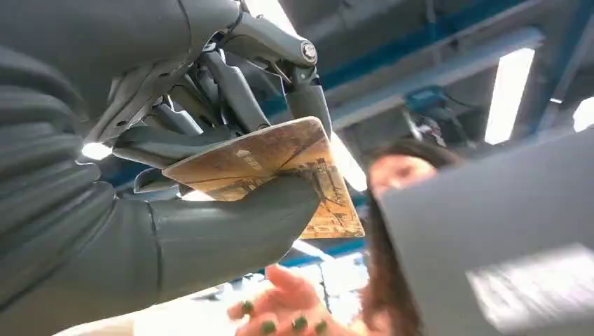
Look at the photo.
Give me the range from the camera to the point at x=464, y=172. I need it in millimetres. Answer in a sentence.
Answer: Relative to the camera, the point at x=464, y=172 sits at a depth of 196 mm.
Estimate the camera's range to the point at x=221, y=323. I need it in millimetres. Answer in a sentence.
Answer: The z-distance from the camera to the point at x=221, y=323 is 525 mm.
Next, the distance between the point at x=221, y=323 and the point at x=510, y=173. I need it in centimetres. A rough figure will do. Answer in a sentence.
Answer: distance from the point at x=221, y=323 to the point at x=510, y=173 is roughly 51 cm
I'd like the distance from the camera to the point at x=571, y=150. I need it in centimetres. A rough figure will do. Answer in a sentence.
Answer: Looking through the camera, the point at x=571, y=150 is about 17 cm away.
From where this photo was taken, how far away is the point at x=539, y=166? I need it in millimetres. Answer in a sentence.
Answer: The z-distance from the camera to the point at x=539, y=166 is 177 mm.
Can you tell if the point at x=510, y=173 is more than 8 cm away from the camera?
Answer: yes
